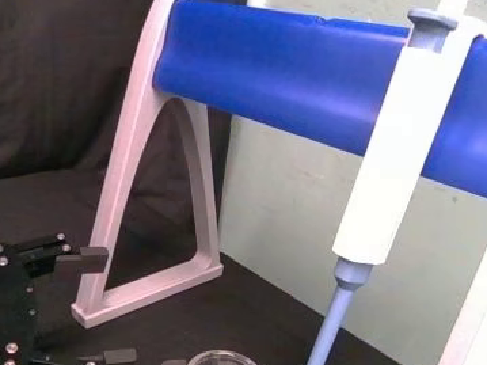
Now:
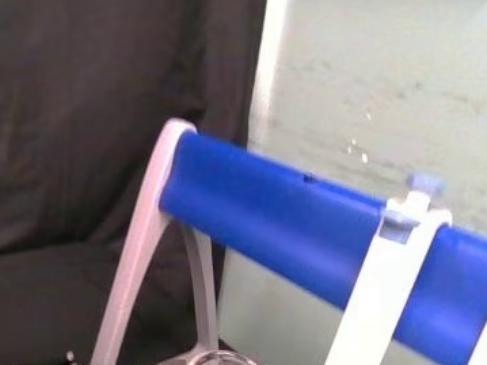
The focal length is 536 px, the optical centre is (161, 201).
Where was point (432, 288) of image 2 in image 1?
[467, 110]
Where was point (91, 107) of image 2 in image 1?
[74, 18]
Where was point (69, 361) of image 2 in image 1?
[60, 241]
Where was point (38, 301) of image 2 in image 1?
[26, 221]
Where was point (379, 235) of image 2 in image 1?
[408, 46]
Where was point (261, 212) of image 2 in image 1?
[266, 67]
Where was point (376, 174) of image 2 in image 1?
hidden
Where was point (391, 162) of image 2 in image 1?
hidden
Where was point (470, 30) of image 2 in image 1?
out of view
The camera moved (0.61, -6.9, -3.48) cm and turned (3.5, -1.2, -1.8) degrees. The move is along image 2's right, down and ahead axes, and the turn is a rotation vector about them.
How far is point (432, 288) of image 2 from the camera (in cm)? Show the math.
In image 1: (467, 110)
Lens distortion: small
Corrected for the turn = (467, 110) rotated by (-3.5, 1.2, 1.8) degrees = (482, 152)
Parallax in y = 152 - 288 = -136 px
Pixels from centre = 152 - 201 = -49 px
Depth = (focal length × move down - pixels from centre × move ahead) / parallax = (536 × (-6.9) - (-49) × (-3.48)) / (-136) = (-3698.4 - 170.52) / (-136) = -3868.92 / (-136) = 28.4 cm
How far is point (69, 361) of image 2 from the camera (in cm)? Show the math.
In image 1: (60, 241)
Lens distortion: small
Corrected for the turn = (60, 241) rotated by (-3.5, 1.2, 1.8) degrees = (69, 271)
Parallax in y = 271 - 361 = -90 px
Pixels from centre = 271 - 201 = 70 px
Depth = (focal length × move down - pixels from centre × move ahead) / parallax = (536 × (-6.9) - 70 × (-3.48)) / (-90) = (-3698.4 - (-243.6)) / (-90) = -3454.8 / (-90) = 38.4 cm
